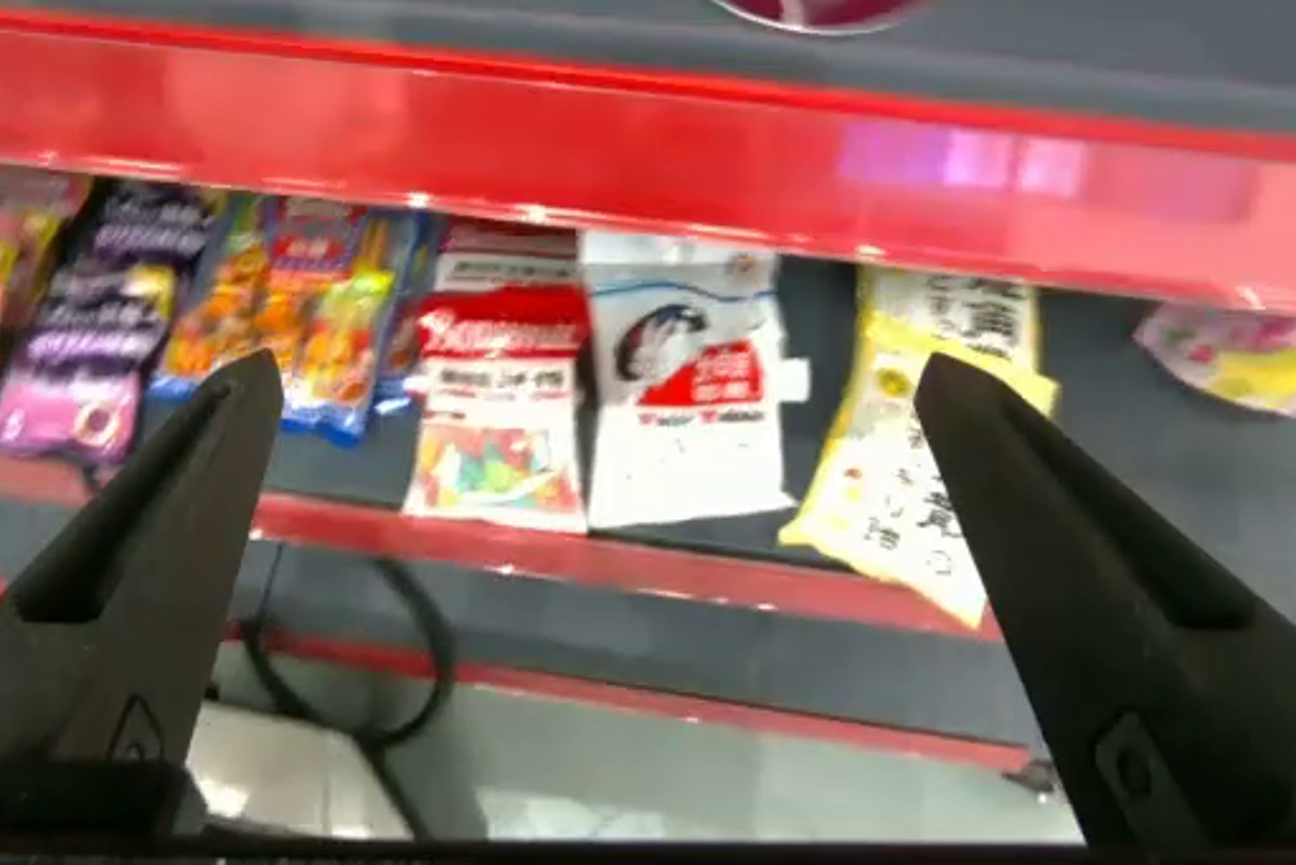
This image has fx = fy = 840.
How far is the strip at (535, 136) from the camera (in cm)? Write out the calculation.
Actual size ≈ 3.7 cm
Endpoints: (527, 219), (543, 62)
Size in the image = √((543 - 527)² + (219 - 62)²) = 158 px
Depth = focal length × actual size / size in the image = 840 × 3.7 / 158 = 19.7 cm
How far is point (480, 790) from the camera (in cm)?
97.0
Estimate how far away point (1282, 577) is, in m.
0.58
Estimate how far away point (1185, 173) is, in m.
0.19
